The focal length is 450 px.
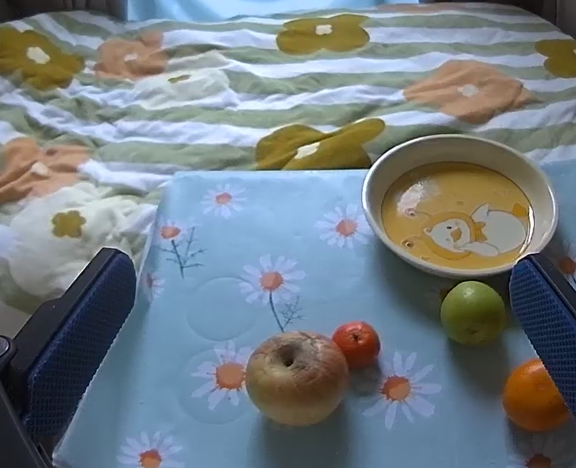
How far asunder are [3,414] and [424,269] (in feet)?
1.150

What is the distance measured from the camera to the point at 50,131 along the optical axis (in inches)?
38.23

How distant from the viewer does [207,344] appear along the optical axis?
0.381 meters

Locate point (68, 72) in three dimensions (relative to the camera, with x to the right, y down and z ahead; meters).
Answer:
(-0.644, -0.426, 1.111)

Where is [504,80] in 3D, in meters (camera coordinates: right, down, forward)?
(0.509, -0.341, 0.905)

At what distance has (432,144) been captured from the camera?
0.483 metres

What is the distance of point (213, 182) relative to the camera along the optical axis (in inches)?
20.70

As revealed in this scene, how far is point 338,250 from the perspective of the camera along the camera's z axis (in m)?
0.437

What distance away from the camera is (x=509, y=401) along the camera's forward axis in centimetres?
28.0

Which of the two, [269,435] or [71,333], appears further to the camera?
[269,435]

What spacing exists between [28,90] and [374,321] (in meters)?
1.086

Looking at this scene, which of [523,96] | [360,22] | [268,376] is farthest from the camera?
[360,22]

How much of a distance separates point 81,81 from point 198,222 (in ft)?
2.919

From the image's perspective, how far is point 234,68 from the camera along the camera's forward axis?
1.064m

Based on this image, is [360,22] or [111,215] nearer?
[111,215]

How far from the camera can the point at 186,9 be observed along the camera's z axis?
60.57 inches

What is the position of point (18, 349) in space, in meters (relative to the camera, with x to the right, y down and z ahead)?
(-0.053, 0.026, 0.075)

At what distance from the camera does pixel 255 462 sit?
30.4 cm

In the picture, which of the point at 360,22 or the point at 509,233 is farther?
the point at 360,22

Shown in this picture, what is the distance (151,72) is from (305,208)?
870 mm

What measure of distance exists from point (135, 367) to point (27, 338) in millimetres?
317

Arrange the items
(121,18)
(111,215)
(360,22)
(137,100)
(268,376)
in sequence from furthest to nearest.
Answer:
(121,18) → (360,22) → (137,100) → (111,215) → (268,376)

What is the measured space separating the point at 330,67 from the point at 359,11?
1.165 ft
